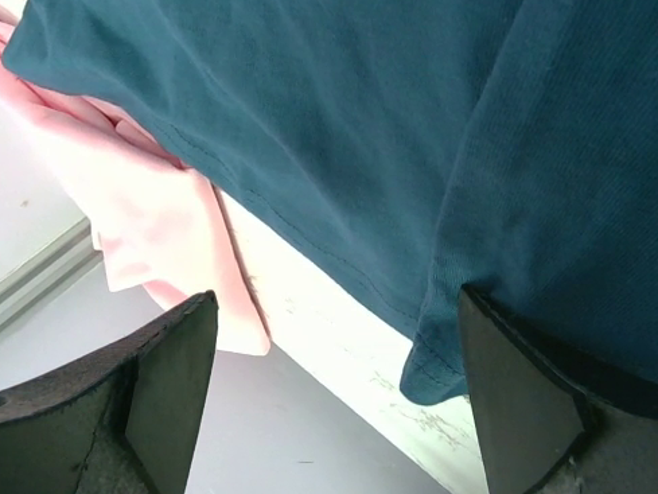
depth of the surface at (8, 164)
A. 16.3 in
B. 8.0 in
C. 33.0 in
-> A
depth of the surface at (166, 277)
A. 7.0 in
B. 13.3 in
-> B
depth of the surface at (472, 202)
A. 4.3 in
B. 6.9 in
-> A
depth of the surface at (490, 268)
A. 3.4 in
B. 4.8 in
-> B
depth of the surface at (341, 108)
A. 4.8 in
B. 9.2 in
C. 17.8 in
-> A
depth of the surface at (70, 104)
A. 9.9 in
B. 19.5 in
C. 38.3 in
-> A
